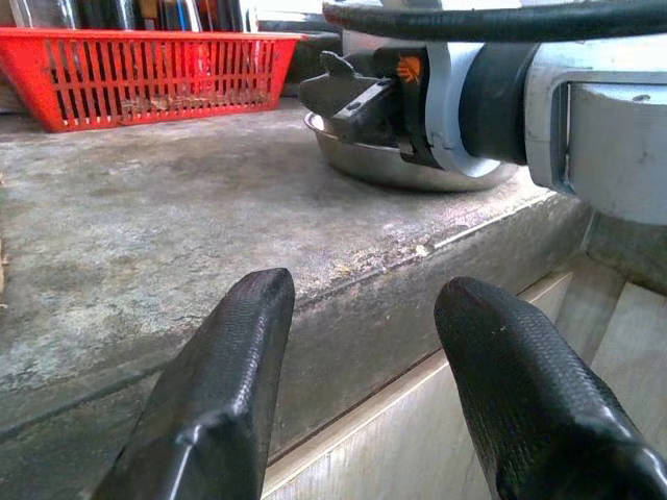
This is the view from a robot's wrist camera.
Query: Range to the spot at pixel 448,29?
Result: Approx. 106 millimeters.
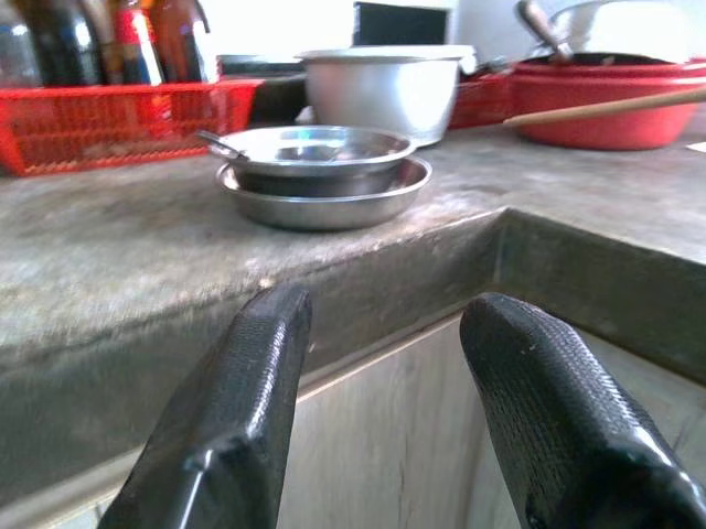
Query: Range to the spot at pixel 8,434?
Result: Approx. 193 millimeters.
